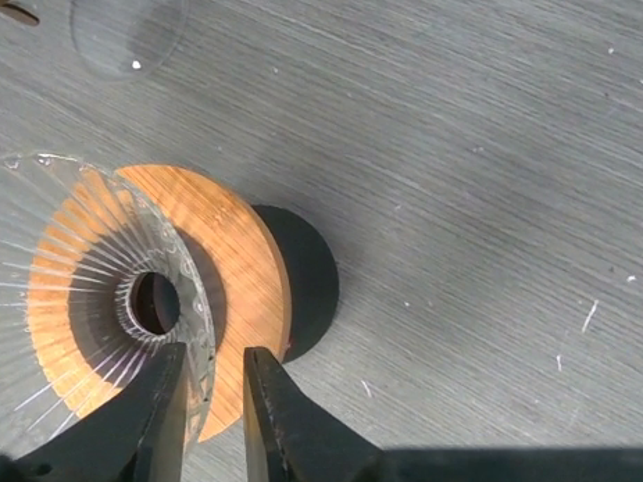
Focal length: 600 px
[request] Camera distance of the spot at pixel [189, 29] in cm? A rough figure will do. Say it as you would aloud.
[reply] thirty-six centimetres
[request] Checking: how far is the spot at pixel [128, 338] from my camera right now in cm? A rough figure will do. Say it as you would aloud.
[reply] twenty-one centimetres
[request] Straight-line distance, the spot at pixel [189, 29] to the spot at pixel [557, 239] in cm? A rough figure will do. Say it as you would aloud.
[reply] twenty-three centimetres
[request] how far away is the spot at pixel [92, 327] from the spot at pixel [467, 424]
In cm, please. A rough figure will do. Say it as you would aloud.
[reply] twenty-one centimetres
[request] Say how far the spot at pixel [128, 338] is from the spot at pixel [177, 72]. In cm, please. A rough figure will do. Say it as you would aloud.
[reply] twenty centimetres
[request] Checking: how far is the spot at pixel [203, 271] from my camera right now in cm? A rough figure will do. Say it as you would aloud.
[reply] twenty centimetres
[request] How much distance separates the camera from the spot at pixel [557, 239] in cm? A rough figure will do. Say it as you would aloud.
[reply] thirty-two centimetres
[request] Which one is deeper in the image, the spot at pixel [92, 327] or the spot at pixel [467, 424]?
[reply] the spot at pixel [467, 424]
